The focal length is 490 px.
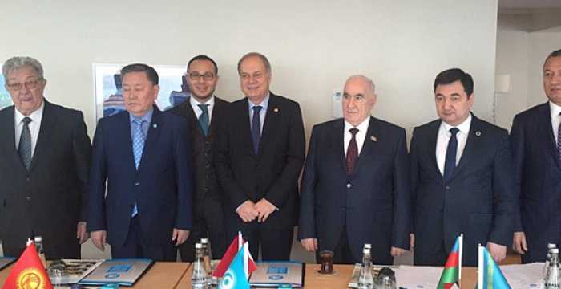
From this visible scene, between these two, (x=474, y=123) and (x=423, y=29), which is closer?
(x=474, y=123)

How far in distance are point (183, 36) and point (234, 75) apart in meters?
0.51

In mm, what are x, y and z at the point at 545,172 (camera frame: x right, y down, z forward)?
(1598, 172, 2984)

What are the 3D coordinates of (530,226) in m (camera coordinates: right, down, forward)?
(1.55, 0.51, 3.07)

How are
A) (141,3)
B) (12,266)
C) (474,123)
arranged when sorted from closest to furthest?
(12,266) < (474,123) < (141,3)

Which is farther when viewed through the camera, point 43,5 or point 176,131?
point 43,5

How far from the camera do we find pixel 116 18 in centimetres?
404

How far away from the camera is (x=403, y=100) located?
4.09 metres

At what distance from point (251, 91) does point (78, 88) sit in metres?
1.75

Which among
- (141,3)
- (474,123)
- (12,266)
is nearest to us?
(12,266)

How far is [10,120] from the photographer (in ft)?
9.98

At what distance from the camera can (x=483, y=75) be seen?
4051 millimetres

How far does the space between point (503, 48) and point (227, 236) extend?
5.83 metres

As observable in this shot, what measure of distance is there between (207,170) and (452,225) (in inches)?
63.0

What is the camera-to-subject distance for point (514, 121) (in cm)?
319

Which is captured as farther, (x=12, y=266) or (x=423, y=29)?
(x=423, y=29)

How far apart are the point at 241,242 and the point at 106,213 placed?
4.43 feet

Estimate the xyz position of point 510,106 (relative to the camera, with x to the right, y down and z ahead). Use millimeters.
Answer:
(3432, -567, 7367)

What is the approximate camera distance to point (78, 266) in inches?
93.8

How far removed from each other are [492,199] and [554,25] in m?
4.99

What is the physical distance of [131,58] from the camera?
13.3ft

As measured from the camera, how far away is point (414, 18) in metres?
4.04

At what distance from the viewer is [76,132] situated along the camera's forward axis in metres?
3.12
